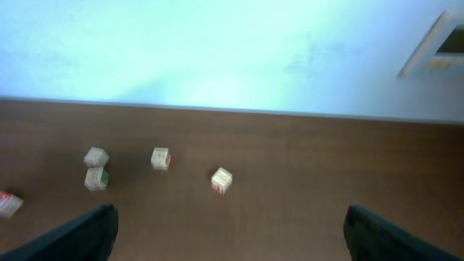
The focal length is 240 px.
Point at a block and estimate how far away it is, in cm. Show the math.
Location: (221, 178)
Edges: (215, 189), (227, 172)
Size in pixels = √((227 - 215)² + (189 - 172)²) = 21 px
Physical size ≈ 4.2 cm
Distance = focal length · physical size / size in pixels = 240 · 4.2 / 21 = 48.0 cm
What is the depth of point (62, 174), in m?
0.50
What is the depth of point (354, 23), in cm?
41.3
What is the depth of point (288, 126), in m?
0.58
